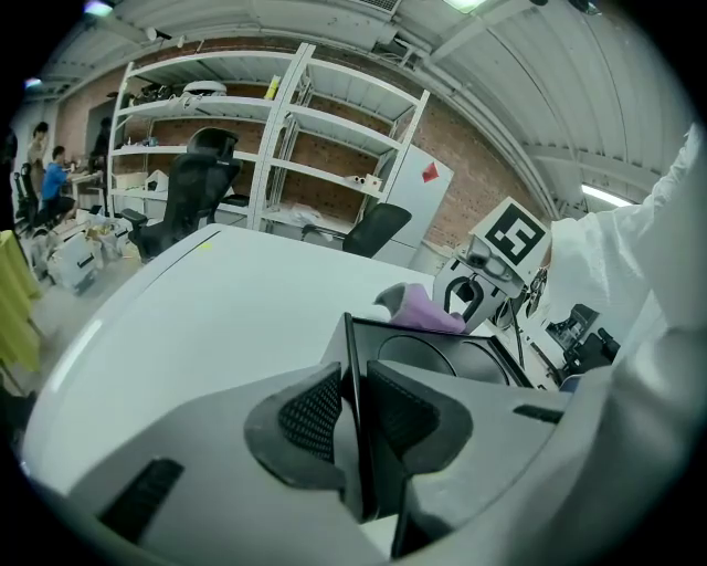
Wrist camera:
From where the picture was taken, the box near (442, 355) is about 14.1 cm away.
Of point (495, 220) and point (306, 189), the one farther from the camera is point (306, 189).
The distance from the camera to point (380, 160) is 164.5 cm.
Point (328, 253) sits 47.0 cm from the camera.
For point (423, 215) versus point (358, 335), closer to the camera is point (358, 335).
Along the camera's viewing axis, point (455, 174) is 197.7 cm out.
